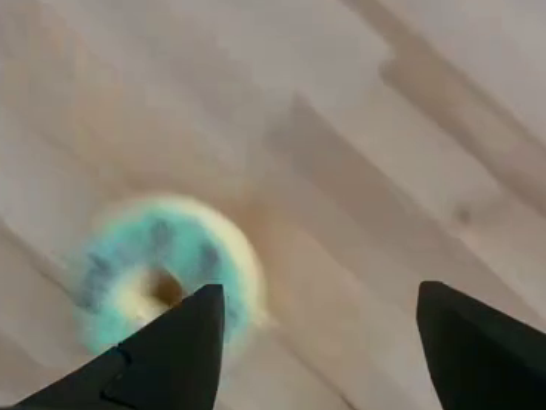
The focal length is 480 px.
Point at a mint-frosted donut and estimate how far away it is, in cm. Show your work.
Pixel: (167, 244)
Endpoints: (78, 275), (259, 273)
Apparent size = √((259 - 78)² + (275 - 273)²) = 181 px
Physical size ≈ 7.5 cm
Depth = focal length · physical size / apparent size = 480 · 7.5 / 181 = 19.9 cm
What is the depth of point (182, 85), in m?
0.215
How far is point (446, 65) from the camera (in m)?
0.212
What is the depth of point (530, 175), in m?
0.217
